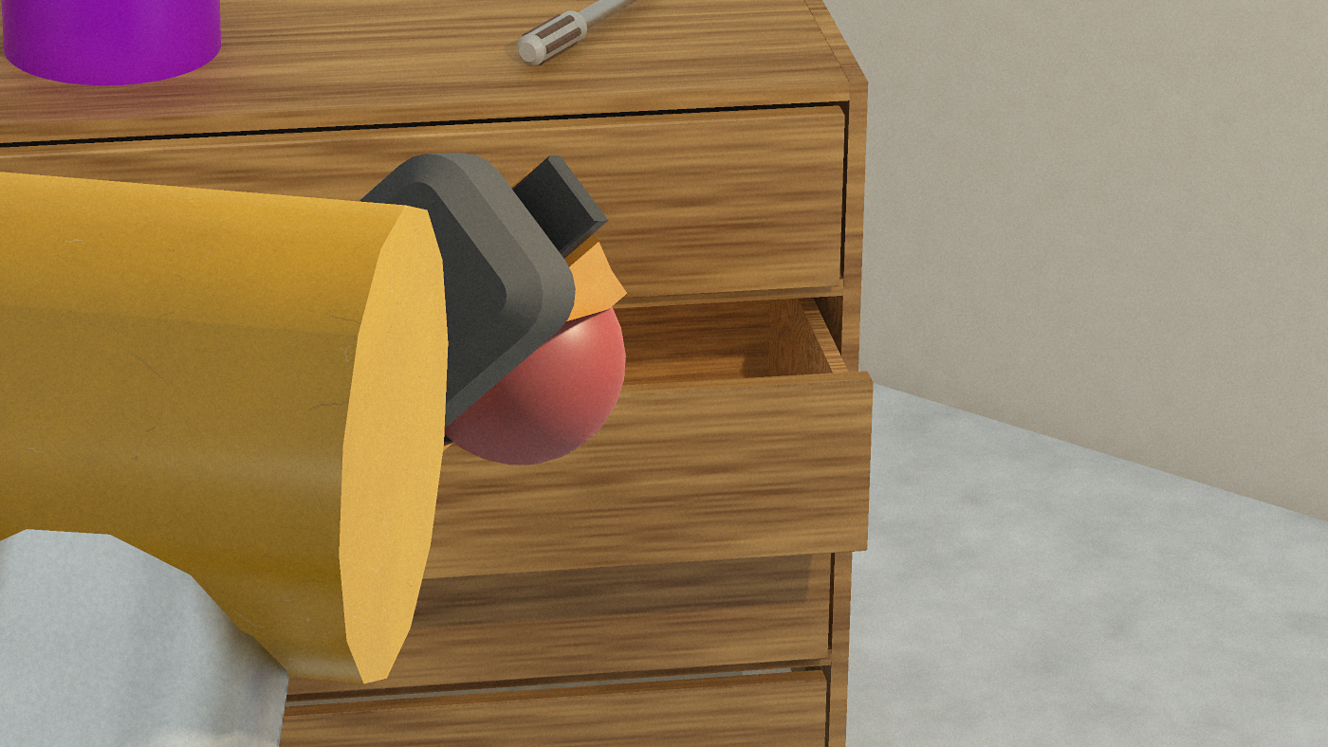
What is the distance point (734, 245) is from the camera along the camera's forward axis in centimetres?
243.4

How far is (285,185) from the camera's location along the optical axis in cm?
238.0

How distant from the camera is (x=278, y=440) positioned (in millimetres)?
655

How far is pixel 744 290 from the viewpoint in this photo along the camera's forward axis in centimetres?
244.5

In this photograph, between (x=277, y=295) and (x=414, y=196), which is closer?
(x=277, y=295)

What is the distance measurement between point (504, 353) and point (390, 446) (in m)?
0.190

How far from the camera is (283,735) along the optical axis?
2508 mm

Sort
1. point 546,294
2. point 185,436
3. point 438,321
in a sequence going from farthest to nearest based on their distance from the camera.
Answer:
point 546,294 > point 438,321 > point 185,436

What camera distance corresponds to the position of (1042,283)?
3267 millimetres

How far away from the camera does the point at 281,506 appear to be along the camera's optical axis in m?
0.657

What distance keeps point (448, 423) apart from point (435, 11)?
162.4 centimetres

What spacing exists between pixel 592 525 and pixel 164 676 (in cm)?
173.1

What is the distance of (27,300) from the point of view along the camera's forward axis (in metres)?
0.664

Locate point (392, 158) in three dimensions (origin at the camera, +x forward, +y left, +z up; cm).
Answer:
(238.3, 13.3, 10.5)

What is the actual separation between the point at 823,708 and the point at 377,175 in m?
0.393

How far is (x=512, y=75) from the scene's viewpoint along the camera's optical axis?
2424 millimetres

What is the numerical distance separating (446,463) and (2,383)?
170.1cm

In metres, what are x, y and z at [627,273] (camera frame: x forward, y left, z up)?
(2.430, 0.018, 0.050)

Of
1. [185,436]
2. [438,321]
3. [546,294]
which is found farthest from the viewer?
[546,294]

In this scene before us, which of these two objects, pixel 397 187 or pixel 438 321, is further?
pixel 397 187

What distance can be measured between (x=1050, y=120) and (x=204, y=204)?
256.2cm

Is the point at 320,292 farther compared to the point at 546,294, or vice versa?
the point at 546,294

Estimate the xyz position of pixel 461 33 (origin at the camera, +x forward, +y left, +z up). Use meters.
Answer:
(2.475, 0.103, 0.173)
